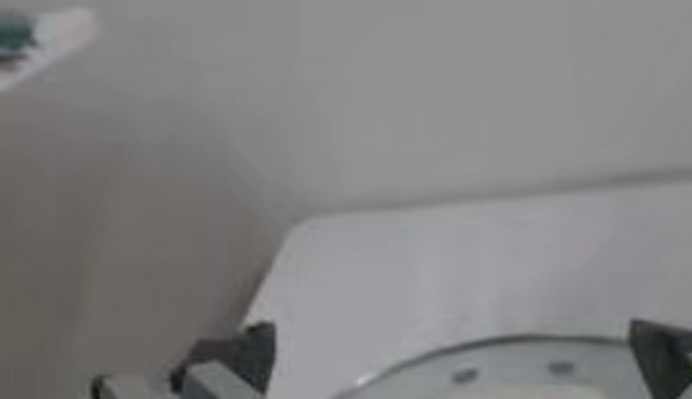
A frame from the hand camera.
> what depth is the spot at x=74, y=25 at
About 579 millimeters
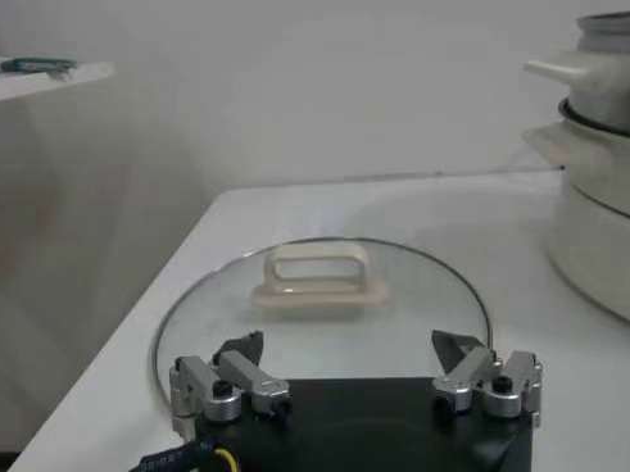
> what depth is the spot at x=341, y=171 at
About 678 millimeters
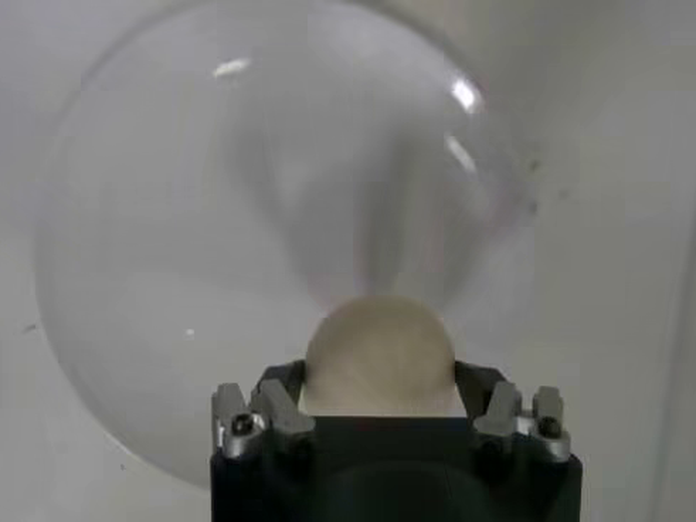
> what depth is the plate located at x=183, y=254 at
About 294 millimeters
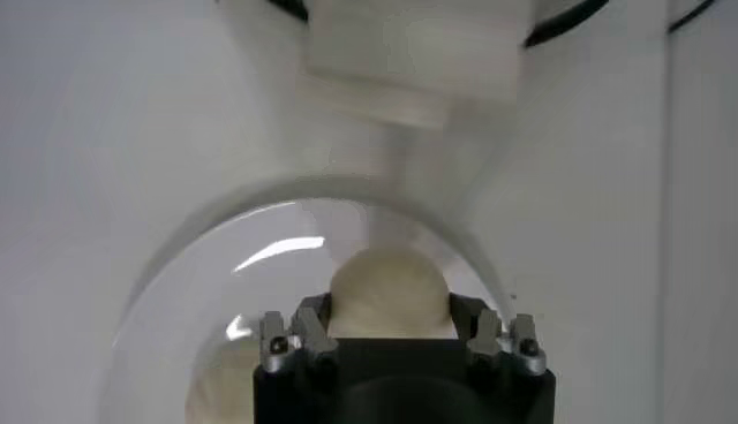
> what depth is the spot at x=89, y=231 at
About 313 millimeters
